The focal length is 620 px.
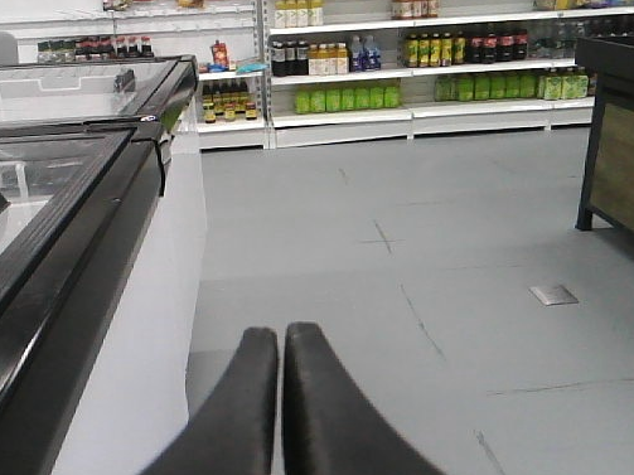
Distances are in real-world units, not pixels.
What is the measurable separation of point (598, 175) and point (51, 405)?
246.2cm

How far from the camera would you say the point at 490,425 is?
1555 mm

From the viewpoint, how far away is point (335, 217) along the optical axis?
283.7 centimetres

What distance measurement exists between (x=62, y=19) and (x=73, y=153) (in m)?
3.533

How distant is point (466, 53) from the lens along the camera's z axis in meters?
4.114

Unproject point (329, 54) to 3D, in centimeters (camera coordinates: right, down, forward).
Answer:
(7.8, -115.3, 389.0)

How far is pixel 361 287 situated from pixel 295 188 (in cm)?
113.2

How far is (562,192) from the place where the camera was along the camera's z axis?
3.049 meters

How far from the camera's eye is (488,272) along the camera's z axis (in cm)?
228.8

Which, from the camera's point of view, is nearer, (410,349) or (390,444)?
(390,444)

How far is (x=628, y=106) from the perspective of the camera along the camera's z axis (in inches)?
88.19

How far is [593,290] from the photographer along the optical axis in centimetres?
215.9

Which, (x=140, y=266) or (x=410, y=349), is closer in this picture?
(x=140, y=266)

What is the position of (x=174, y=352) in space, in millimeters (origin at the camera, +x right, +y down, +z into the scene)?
(-227, 182, 987)

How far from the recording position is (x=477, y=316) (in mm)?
2017

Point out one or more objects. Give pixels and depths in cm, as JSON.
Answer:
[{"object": "grey floor", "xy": [460, 315], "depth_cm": 201.9}, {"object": "chest freezer", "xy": [69, 257], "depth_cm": 47.7}]

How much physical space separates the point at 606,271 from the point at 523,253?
0.933 feet
